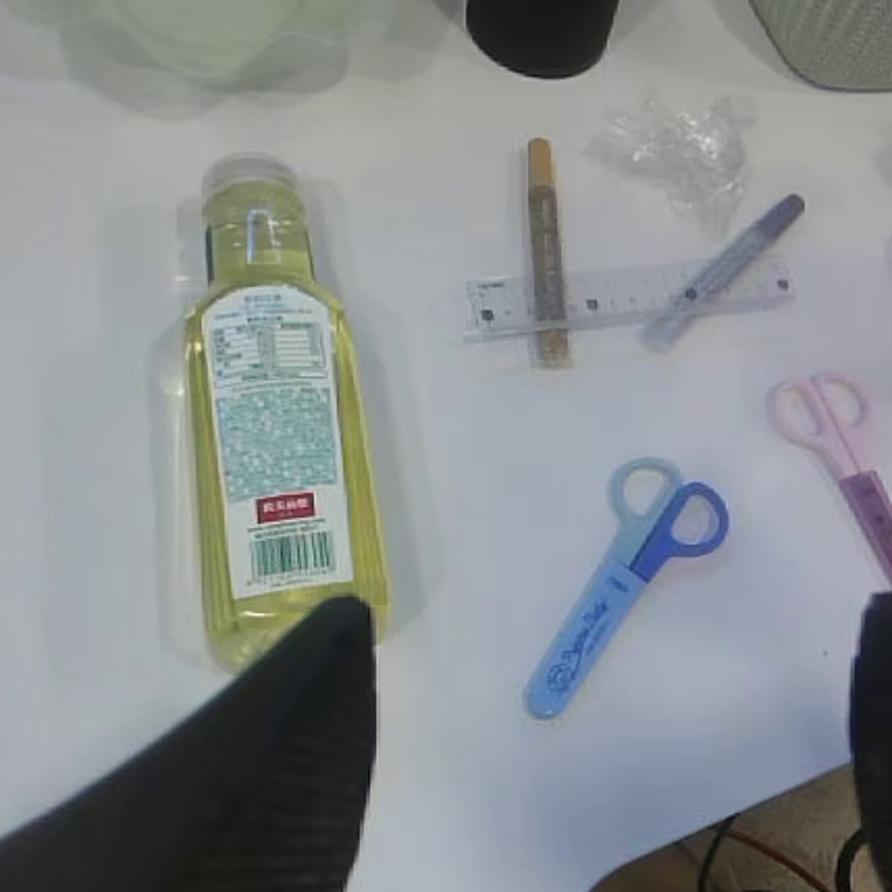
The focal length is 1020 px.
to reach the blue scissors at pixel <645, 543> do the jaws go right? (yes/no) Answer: yes
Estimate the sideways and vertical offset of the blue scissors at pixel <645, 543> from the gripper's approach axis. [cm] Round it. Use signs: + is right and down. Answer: (2, 14)
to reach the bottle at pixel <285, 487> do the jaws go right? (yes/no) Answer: no
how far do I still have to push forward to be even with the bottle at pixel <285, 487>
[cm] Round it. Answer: 21
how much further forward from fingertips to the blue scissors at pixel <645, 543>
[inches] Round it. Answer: 11
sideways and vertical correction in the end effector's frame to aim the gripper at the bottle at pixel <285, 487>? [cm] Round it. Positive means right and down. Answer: (-11, 8)
